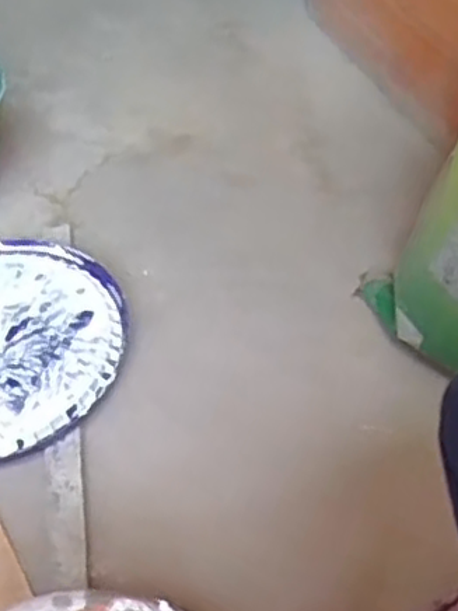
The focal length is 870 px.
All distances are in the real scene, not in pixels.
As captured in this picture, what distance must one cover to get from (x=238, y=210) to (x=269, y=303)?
13.5cm

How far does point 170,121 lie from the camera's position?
108.2 cm

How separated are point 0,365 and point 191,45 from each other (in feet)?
1.837

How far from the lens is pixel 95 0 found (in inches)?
50.60

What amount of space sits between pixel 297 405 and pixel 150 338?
0.171 metres

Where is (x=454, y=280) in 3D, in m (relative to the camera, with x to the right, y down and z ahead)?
(0.186, -0.018, 0.745)

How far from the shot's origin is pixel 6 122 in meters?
1.136

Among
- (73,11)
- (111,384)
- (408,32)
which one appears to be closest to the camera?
(111,384)

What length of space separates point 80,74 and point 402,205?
0.426 meters

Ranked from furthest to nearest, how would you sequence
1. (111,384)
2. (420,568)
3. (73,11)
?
(73,11) > (111,384) > (420,568)

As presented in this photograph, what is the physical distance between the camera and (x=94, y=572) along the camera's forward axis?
0.721 m

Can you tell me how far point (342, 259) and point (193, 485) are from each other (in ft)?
1.023

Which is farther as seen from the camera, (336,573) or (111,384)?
(111,384)

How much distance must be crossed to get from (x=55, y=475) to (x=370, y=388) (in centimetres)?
31.8

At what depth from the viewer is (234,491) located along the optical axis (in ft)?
2.572

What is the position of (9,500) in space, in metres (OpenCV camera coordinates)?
(-0.197, 0.174, 0.748)

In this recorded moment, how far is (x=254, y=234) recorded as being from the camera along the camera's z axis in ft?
3.229

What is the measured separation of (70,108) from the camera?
1.090 m

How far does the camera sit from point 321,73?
112.5cm

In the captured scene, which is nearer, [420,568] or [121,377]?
[420,568]

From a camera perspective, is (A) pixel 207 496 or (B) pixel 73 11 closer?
(A) pixel 207 496

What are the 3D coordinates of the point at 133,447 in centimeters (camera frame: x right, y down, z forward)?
(-8.9, 13.4, 80.0)

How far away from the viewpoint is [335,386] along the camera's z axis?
0.857 meters
